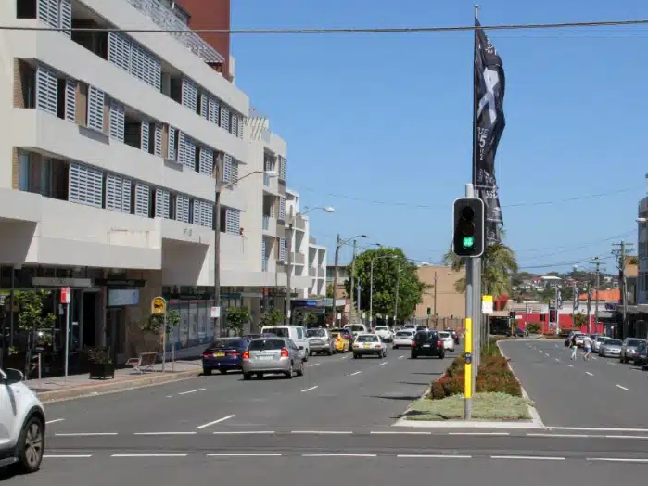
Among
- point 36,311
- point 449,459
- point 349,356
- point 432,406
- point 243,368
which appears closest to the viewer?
point 449,459

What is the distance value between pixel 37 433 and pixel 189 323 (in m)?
43.5

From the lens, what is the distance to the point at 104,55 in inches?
1493

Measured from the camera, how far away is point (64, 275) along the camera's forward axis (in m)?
37.0

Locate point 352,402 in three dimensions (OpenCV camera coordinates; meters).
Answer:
(0.70, 3.89, 24.45)

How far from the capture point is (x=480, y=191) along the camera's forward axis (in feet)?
76.4

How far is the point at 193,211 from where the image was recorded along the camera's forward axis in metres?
49.9

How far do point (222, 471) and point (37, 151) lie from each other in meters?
21.9

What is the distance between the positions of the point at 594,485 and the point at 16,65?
24780mm

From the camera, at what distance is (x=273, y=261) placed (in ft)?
242

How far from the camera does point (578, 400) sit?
26.4 metres

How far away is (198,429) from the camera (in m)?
18.1

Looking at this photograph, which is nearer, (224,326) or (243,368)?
(243,368)

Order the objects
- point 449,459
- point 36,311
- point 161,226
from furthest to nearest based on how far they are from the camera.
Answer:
point 161,226 → point 36,311 → point 449,459

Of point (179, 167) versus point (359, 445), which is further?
point (179, 167)

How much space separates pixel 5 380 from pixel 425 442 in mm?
6777

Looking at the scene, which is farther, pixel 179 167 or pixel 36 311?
pixel 179 167

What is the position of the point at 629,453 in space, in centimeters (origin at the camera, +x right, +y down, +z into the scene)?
(451, 310, 1484)

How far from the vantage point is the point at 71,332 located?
127 ft

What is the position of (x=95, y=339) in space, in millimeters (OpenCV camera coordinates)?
(-9381, 3984, 41368)

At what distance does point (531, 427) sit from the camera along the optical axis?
17.9 metres

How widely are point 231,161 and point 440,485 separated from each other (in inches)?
1792

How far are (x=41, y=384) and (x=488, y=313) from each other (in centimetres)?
1789
